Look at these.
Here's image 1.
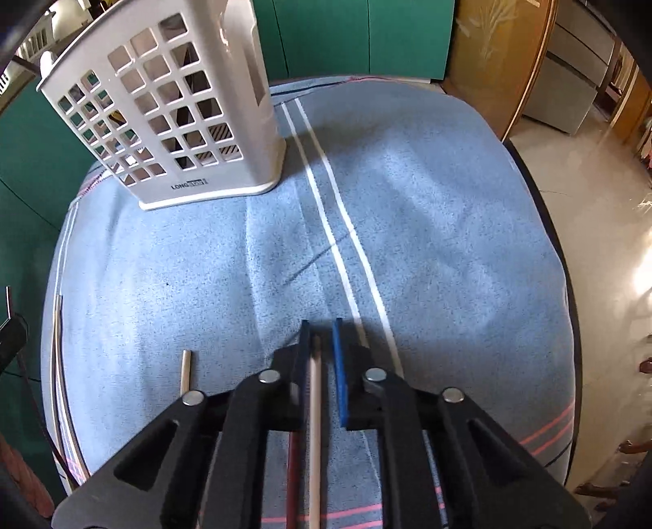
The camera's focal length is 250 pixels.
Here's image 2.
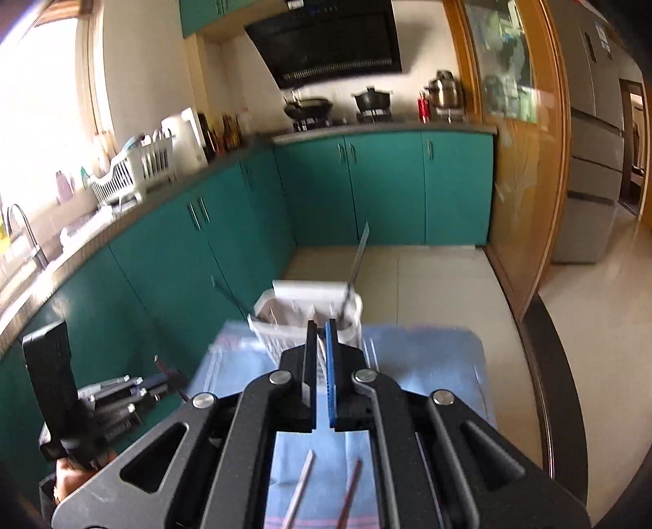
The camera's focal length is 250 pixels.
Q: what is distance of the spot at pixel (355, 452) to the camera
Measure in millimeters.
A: about 277 mm
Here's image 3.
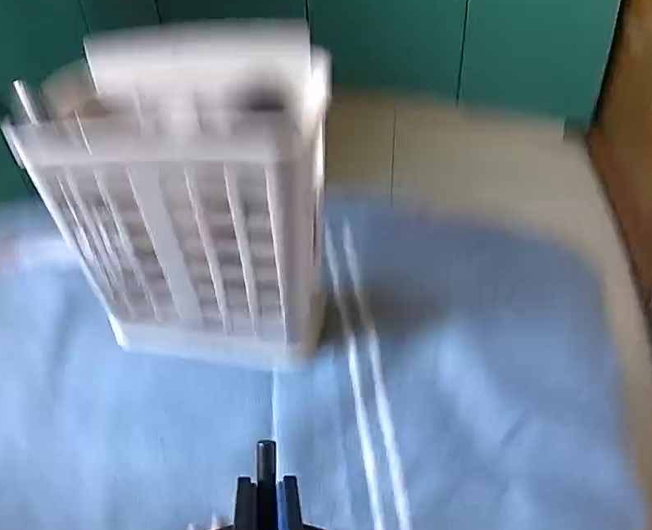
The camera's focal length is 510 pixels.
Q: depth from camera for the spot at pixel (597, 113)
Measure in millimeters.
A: about 1334 mm
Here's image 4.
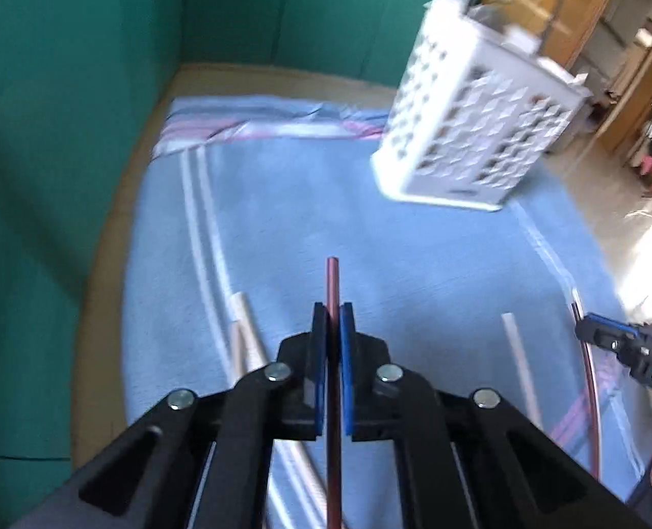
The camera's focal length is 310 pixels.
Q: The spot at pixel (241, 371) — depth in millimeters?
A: about 163 mm
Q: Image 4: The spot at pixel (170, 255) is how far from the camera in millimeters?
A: about 187 mm
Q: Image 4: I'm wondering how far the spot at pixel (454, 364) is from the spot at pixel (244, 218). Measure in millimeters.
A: about 177 mm
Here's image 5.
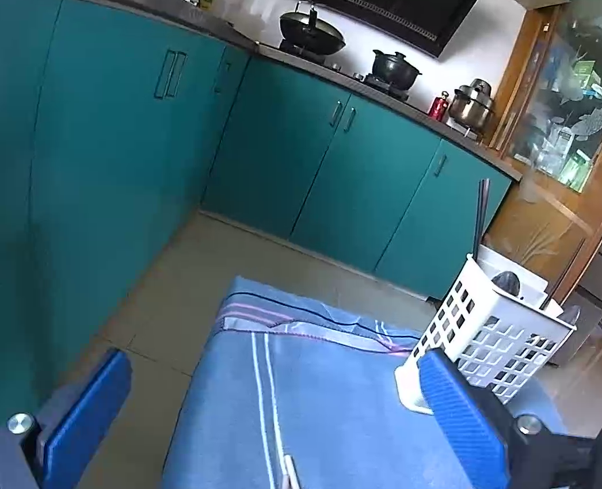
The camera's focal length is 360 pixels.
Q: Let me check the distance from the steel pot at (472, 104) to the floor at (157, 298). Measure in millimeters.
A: about 1684 mm
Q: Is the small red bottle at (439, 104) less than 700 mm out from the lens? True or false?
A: false
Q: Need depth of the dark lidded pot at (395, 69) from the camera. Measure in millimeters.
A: about 1427 mm
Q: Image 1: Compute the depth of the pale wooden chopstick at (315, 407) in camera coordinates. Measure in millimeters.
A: about 109 mm
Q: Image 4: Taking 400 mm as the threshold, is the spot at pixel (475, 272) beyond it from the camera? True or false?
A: false
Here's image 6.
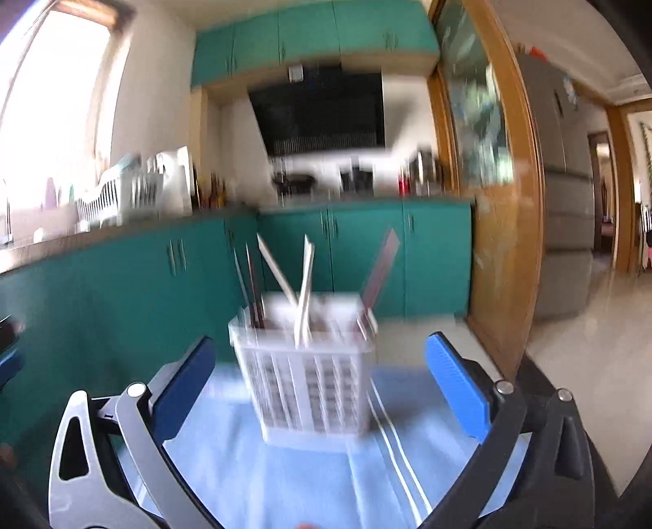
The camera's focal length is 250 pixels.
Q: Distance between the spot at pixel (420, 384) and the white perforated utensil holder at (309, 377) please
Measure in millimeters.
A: about 191 mm
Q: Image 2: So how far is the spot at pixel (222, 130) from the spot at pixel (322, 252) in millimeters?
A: about 1100 mm
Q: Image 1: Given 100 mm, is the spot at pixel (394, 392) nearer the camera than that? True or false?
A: true
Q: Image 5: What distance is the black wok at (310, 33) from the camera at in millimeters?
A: about 1311 mm
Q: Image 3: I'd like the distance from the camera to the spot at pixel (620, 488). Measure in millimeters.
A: about 242 mm
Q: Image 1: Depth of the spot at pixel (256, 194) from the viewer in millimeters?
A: about 160 mm
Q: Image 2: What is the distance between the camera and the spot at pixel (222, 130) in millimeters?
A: about 1438 mm
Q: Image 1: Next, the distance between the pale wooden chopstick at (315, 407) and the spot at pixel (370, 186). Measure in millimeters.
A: about 132 mm
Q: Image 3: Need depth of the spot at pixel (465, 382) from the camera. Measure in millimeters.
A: about 290 mm
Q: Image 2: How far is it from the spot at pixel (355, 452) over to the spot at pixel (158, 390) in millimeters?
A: about 267 mm
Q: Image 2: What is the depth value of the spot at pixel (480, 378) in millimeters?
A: about 323 mm
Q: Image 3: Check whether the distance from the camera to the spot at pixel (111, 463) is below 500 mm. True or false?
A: true
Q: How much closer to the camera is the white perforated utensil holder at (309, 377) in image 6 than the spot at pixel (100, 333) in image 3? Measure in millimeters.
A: 102 mm
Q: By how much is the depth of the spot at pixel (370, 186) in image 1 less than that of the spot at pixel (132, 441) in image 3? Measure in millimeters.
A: 114 mm
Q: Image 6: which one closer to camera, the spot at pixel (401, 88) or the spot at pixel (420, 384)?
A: the spot at pixel (420, 384)
